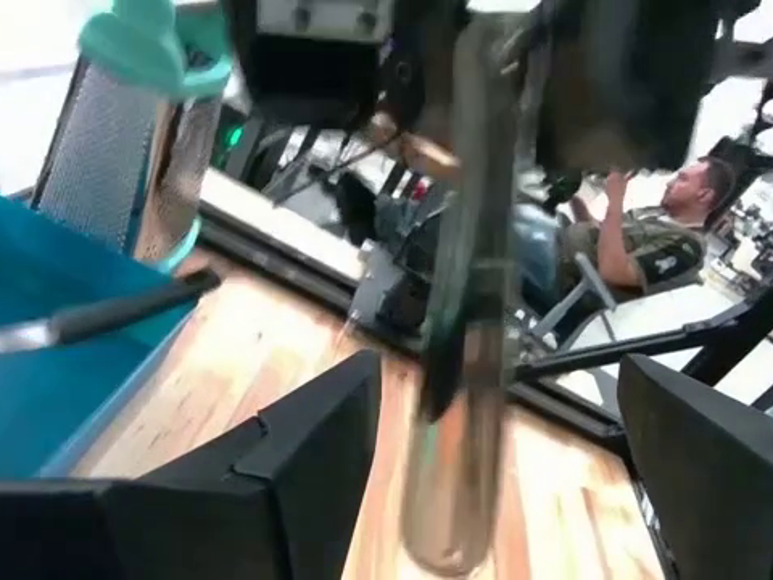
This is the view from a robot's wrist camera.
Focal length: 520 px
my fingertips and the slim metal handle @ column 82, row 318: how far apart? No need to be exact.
14 inches.
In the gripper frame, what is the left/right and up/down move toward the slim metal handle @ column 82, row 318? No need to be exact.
10 inches left, 3 inches down.
